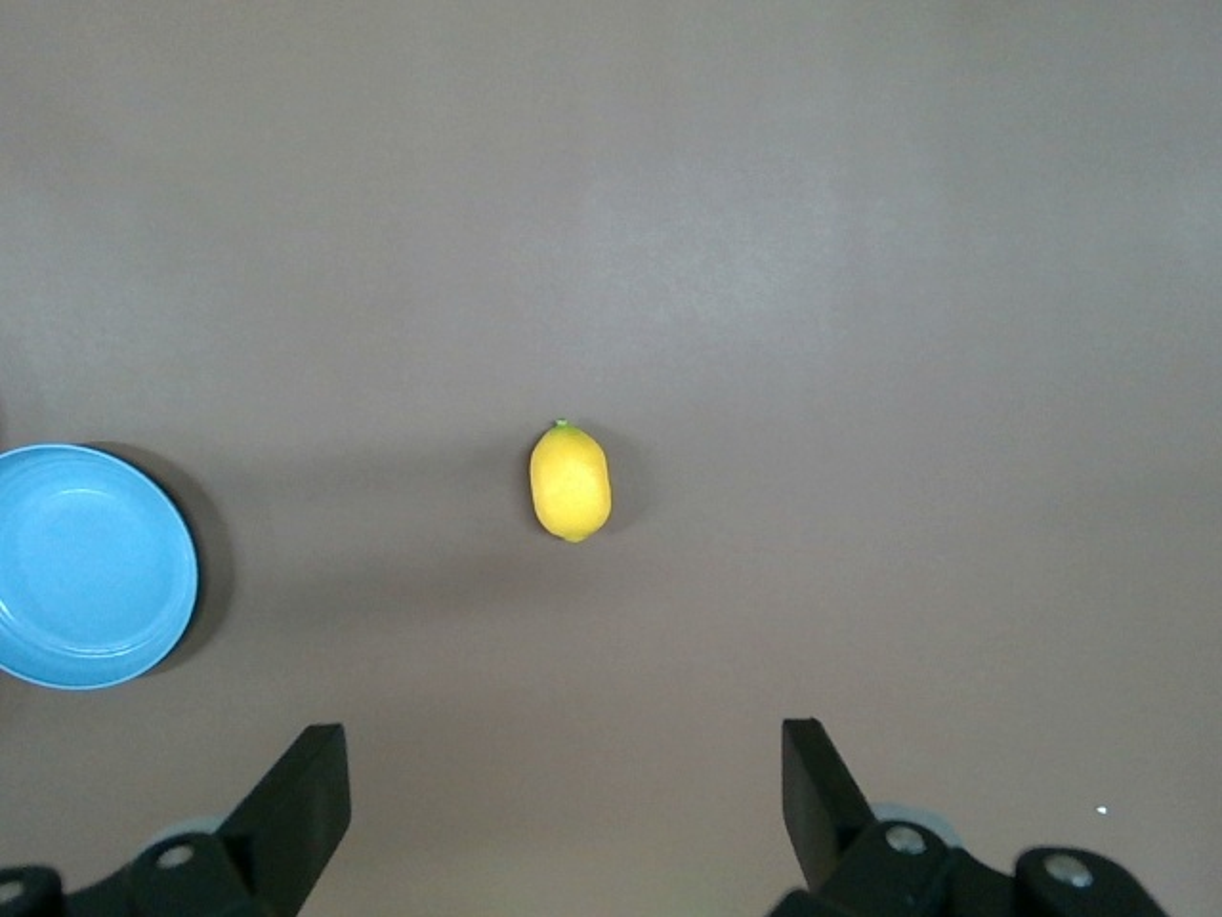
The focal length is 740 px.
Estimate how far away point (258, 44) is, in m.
0.54
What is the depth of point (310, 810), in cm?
13.1
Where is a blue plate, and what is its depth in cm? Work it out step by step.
Location: (100, 572)
Opposite edges: (99, 451), (99, 686)
Size in pixels = 686 - 451 = 235 px
Real size ≈ 19.1 cm
Depth = focal length × real size / size in pixels = 740 × 19.1 / 235 = 60.1 cm
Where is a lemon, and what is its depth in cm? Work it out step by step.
Location: (569, 482)
Opposite edges: (561, 421), (578, 542)
Size in pixels = √((578 - 561)² + (542 - 421)²) = 122 px
Real size ≈ 9.1 cm
Depth = focal length × real size / size in pixels = 740 × 9.1 / 122 = 55.2 cm
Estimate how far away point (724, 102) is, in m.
0.56
